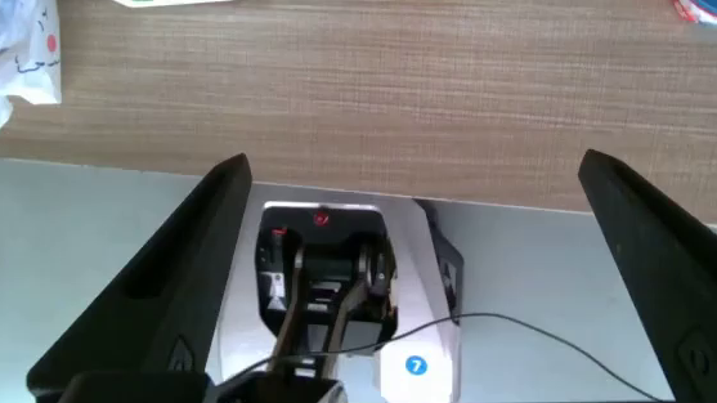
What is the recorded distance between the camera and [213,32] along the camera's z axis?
0.324 meters

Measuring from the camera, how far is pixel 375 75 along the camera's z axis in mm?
303

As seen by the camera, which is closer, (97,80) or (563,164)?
(563,164)

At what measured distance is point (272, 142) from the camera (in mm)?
333

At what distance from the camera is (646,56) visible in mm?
262

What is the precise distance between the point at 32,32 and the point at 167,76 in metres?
0.092

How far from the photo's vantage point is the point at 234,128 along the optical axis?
337 mm

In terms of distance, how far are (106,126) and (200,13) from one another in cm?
13.0

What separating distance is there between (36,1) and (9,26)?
2.6 cm

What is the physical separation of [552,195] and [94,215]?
1.324 metres

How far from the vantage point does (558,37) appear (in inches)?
10.66

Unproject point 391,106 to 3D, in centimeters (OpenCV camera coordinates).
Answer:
(2.5, -7.0, 30.6)

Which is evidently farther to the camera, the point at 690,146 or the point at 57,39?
the point at 57,39

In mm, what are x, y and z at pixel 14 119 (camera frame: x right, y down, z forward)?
(-303, -73, 382)

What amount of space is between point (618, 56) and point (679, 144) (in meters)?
0.074

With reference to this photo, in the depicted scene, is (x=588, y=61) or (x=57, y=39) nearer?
(x=588, y=61)

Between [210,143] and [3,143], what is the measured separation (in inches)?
8.15

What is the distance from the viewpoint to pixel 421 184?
1.031ft

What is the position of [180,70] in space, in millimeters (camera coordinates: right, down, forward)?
(-140, -104, 337)

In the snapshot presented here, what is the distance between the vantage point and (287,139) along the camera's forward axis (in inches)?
12.96

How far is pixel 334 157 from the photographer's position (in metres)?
0.324
